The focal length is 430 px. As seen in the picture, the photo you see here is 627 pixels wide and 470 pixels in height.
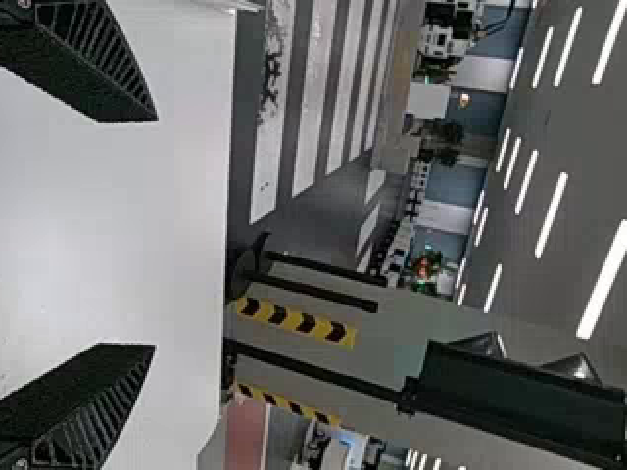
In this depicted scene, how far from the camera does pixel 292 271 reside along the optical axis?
10.937 feet

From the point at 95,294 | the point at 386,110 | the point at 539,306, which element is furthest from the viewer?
the point at 386,110

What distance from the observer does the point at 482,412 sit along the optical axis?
1632 millimetres

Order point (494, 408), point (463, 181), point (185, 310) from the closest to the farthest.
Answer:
point (185, 310) → point (494, 408) → point (463, 181)

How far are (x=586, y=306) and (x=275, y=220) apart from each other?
3.172m

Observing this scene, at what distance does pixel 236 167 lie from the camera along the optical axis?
91.32 inches

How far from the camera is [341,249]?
5.942m

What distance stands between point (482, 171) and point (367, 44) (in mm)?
11351

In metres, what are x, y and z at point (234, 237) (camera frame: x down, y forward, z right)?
(0.017, 2.510, -0.469)

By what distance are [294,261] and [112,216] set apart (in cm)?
253.9

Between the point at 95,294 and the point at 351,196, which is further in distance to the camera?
the point at 351,196

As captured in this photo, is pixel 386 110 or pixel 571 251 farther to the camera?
pixel 386 110

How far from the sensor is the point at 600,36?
18.541 feet

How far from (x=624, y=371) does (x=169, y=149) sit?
301.3cm

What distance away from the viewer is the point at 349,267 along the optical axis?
6.926m

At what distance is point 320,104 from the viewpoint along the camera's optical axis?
350.4cm

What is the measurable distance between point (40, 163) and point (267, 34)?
2223 mm

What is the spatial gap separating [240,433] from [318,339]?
1.514 metres

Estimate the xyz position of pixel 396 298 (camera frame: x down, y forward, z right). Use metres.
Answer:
(0.461, 3.089, 0.601)

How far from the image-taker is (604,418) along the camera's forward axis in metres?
1.535

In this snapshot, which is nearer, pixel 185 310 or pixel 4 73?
pixel 4 73

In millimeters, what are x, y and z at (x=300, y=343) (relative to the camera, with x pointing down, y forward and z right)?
(692, 2706, -82)

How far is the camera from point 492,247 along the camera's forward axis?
9909mm
